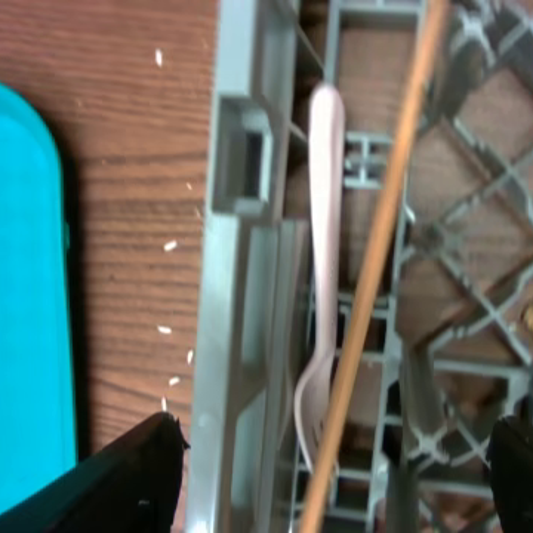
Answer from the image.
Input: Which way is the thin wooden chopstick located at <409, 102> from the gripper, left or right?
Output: right
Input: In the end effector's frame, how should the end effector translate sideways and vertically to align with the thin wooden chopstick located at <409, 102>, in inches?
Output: You'd move 1.1 in to the right and 2.0 in up.
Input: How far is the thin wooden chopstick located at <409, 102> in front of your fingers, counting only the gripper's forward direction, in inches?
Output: Still 5.1 in.
